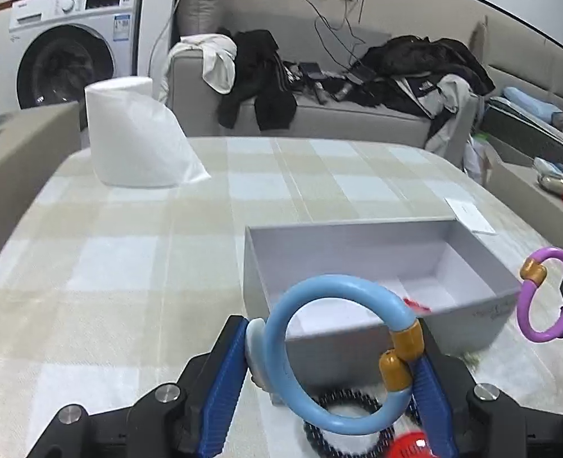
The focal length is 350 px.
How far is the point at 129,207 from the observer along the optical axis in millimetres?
359

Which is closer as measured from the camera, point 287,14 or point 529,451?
point 529,451

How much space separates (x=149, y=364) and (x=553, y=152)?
78.98 inches

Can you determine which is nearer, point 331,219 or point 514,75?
point 331,219

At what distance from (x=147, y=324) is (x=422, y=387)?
0.201m

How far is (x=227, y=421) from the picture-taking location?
3.23 inches

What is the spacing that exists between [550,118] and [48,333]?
2.389 metres

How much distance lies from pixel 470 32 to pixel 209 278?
8.001 feet

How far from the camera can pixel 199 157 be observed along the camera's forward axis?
49.2cm

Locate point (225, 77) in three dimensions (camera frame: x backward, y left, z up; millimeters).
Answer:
(-1119, 205, 525)

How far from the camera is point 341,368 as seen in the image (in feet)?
0.592

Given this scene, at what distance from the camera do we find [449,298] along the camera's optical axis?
276 millimetres

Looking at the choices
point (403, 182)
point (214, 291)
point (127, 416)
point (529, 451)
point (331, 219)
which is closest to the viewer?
point (529, 451)

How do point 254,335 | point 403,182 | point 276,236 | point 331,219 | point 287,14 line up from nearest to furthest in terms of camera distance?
point 254,335
point 276,236
point 331,219
point 403,182
point 287,14

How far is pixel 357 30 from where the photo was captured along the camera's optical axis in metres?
1.697

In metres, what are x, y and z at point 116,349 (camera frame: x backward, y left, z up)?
(-0.207, 0.115, -0.079)

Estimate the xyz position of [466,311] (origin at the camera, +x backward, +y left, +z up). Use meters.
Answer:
(-0.185, -0.111, -0.050)

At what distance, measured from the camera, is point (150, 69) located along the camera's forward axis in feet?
4.076

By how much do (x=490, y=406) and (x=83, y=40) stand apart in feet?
4.889

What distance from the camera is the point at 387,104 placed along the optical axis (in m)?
1.419

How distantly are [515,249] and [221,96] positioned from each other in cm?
106.5

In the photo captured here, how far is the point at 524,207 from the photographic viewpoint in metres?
0.454

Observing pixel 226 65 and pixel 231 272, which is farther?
pixel 226 65
